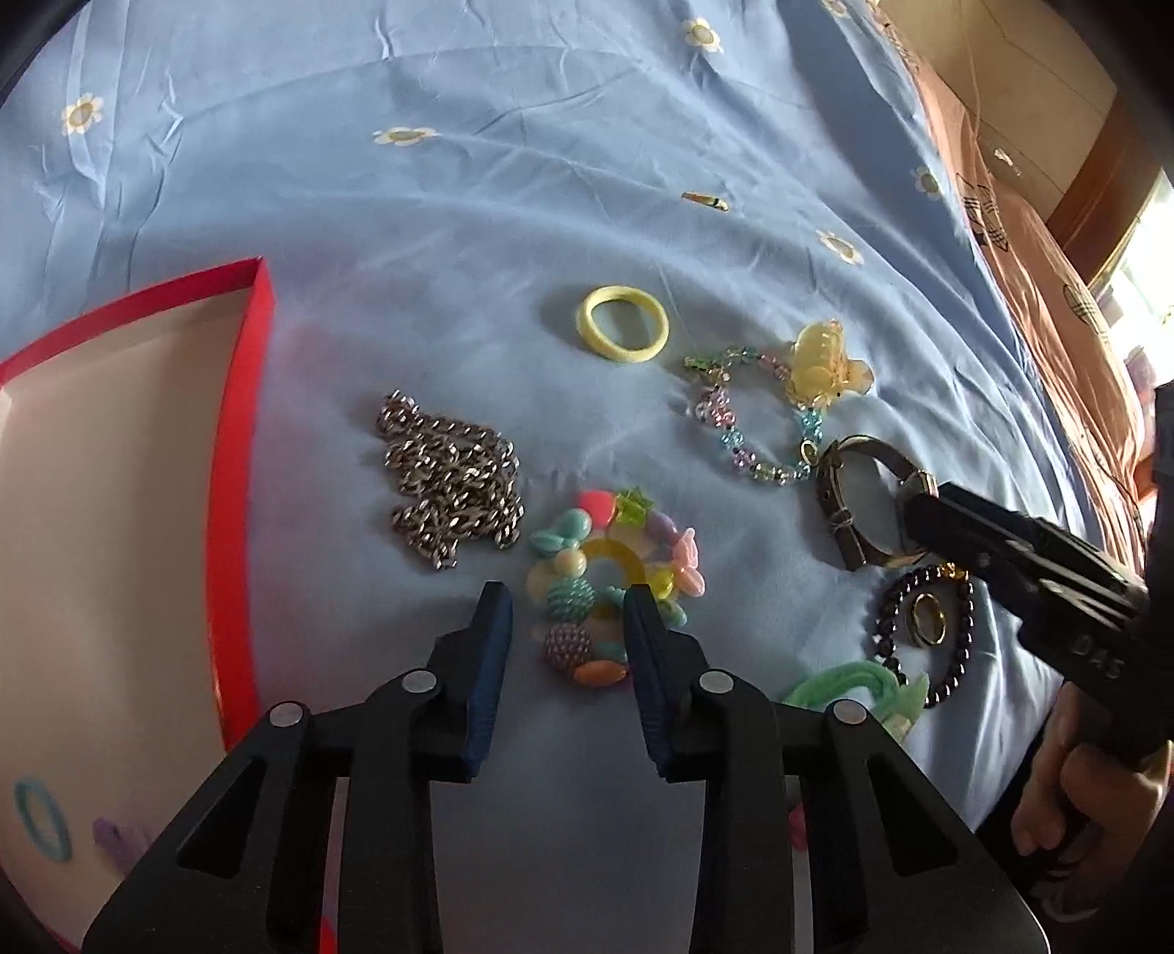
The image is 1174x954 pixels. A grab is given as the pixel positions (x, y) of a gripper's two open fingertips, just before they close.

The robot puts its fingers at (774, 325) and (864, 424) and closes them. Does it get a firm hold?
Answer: Yes

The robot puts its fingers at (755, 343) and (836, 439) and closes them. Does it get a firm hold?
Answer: No

